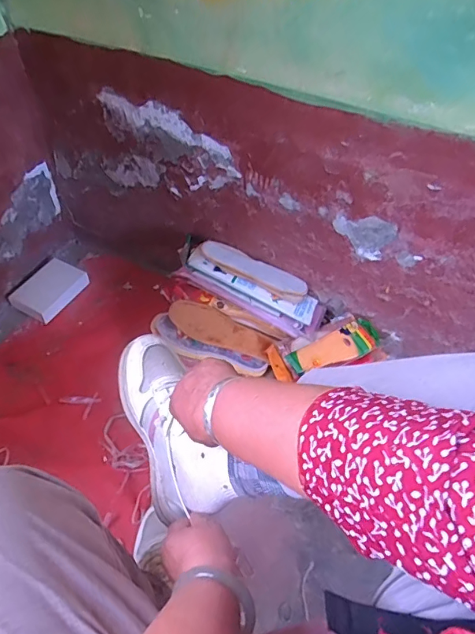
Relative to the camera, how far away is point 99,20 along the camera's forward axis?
30.59 inches

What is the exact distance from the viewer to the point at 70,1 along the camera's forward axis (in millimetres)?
773

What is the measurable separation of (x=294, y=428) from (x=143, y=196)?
822 millimetres

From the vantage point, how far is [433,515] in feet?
0.782

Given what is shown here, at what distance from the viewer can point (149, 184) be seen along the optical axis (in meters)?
0.988

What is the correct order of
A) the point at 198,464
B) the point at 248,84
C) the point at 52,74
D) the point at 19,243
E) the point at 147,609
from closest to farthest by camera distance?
the point at 147,609 < the point at 198,464 < the point at 248,84 < the point at 52,74 < the point at 19,243

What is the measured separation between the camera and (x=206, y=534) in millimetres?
456

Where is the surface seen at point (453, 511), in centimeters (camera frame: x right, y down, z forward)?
(10.8, 9.7, 23.1)

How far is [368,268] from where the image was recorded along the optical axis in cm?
91.9

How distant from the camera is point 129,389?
57.7 centimetres

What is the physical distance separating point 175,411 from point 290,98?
1.789 feet

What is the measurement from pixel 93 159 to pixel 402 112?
643 mm

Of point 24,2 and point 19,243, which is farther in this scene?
point 19,243

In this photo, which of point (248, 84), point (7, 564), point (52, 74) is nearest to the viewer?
point (7, 564)

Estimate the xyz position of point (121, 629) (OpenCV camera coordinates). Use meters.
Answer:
(-0.094, 0.251, 0.371)

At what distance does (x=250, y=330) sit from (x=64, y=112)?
1.930 ft

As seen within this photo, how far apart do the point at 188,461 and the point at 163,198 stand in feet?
2.135

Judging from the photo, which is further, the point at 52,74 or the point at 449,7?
the point at 52,74

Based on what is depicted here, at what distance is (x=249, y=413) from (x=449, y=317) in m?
0.696

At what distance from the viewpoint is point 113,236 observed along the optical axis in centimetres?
118.7

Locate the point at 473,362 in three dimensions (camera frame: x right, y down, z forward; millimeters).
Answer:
(173, 33, 338)

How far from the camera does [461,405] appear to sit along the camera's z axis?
1.031 ft
